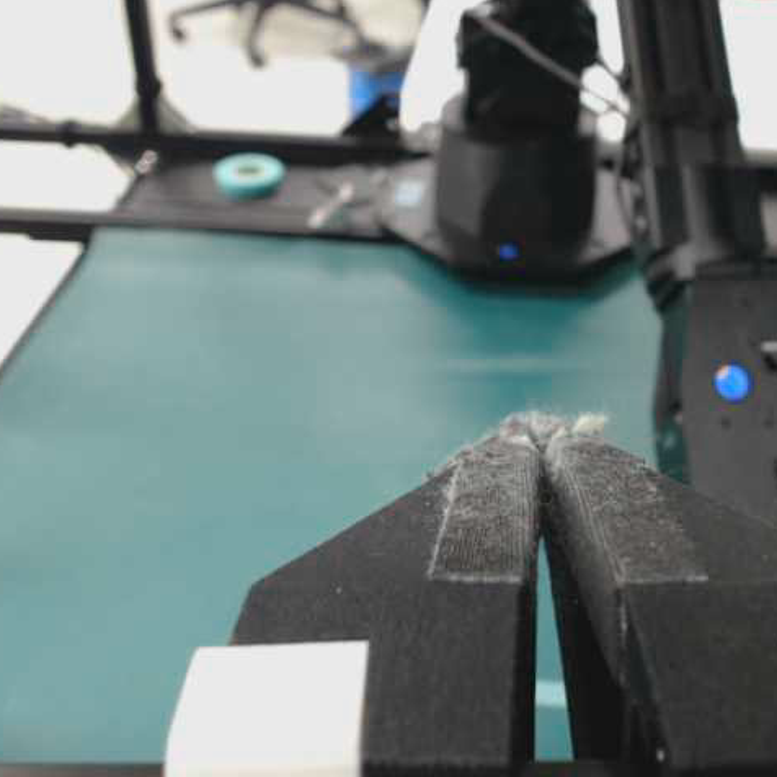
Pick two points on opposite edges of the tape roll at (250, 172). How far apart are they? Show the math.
Physical span ~ 5.2 cm
Edges: (214, 177), (283, 177)
Span in the image = 283 - 214 = 69 px
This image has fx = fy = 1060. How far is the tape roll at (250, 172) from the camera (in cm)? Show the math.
Distance from the camera = focal length * physical span / span in the image = 1060 * 5.2 / 69 = 79.9 cm
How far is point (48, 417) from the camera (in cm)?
58.7
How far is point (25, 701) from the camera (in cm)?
44.0
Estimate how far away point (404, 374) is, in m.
0.645
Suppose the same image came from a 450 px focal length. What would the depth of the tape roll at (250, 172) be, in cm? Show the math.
Distance from the camera = focal length * physical span / span in the image = 450 * 5.2 / 69 = 33.9 cm
